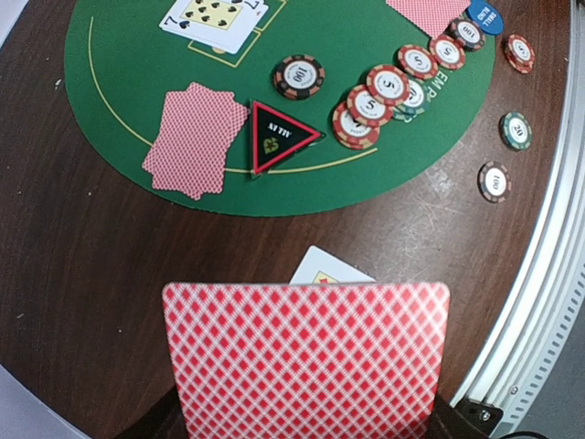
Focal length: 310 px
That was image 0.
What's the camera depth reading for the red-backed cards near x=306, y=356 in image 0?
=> 0.061 metres
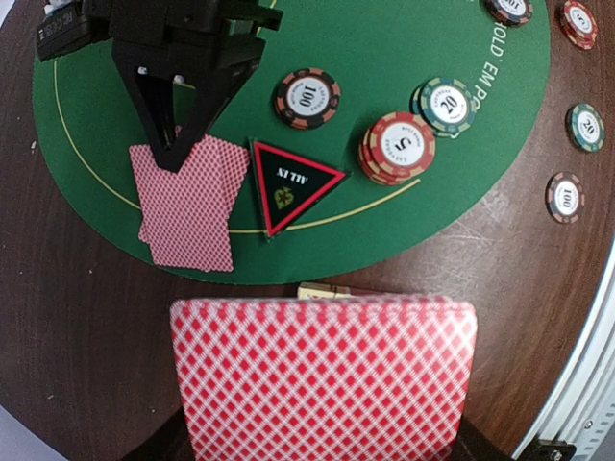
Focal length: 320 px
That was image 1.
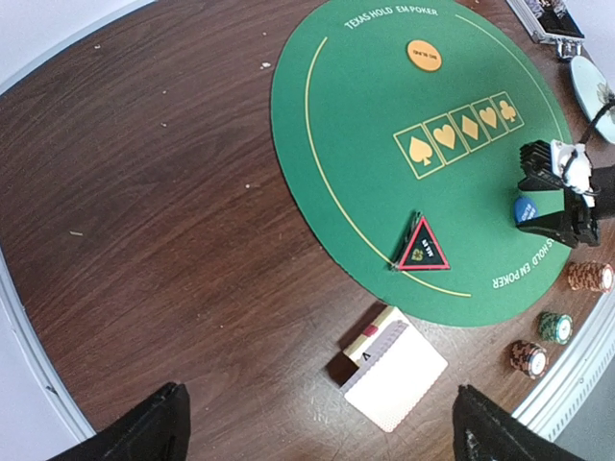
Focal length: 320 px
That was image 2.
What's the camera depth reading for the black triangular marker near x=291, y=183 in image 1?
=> 0.196 metres
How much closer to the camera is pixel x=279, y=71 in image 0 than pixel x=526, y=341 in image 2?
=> 0.103 metres
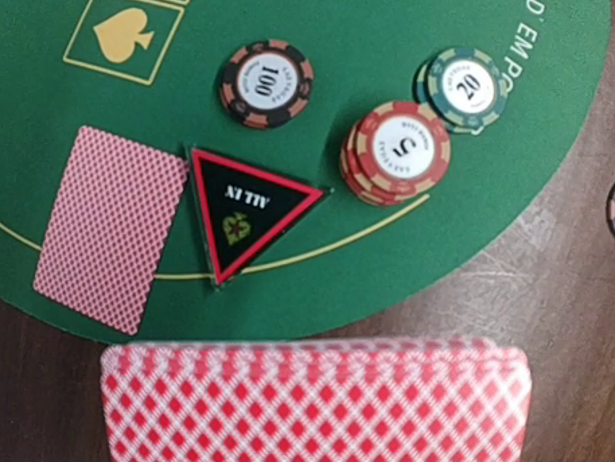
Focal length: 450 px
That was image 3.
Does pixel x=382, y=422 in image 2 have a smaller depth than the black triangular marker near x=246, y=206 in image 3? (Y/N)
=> N
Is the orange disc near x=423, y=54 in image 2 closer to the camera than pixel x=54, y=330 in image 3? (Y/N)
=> N
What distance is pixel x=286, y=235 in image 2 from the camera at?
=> 0.302 metres
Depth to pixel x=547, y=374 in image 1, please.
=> 0.211 metres
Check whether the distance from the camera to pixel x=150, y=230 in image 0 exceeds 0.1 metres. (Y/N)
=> Y
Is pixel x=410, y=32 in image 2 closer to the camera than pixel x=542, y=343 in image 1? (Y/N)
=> N
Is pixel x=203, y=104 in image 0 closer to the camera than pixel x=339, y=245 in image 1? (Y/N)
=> N
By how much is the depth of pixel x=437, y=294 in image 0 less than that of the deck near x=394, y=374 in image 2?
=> 0.211 metres
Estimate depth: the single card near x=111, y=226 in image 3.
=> 0.204 metres
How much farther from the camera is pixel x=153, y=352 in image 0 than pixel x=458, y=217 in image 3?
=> 0.045 metres
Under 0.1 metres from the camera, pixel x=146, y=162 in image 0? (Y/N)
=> N
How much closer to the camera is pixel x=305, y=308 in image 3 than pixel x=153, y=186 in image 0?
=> 0.037 metres
